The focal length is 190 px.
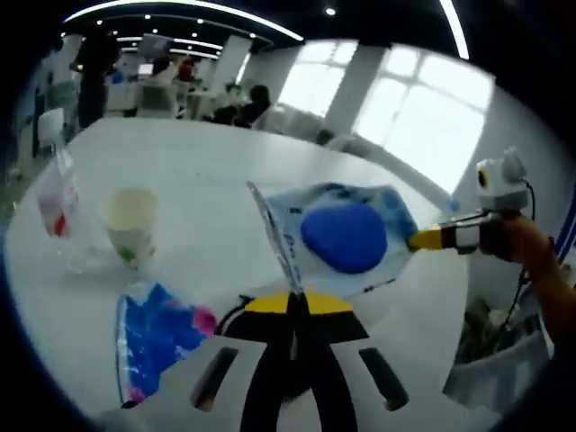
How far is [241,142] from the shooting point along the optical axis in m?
0.683

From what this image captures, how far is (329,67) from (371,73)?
1004 mm

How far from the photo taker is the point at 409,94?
1.866 m

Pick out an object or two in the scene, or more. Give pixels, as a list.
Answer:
- clear pouch (346, 238)

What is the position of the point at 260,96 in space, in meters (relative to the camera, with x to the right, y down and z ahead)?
(-0.451, -1.462, 2.116)

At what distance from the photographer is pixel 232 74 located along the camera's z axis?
13.377 feet

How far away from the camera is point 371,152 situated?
2.455m

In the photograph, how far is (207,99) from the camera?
227.6 cm

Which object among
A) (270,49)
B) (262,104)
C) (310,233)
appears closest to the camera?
(310,233)

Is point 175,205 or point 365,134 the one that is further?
point 365,134

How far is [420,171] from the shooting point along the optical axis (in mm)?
1947

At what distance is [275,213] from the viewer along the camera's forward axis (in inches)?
6.72

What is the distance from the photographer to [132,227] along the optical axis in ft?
0.392

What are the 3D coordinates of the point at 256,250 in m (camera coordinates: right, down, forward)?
(-0.057, 0.057, 0.265)

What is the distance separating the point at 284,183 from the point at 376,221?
13.05 inches

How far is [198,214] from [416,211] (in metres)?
0.997

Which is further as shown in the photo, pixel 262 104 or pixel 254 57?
pixel 254 57

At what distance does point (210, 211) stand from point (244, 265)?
0.118 metres
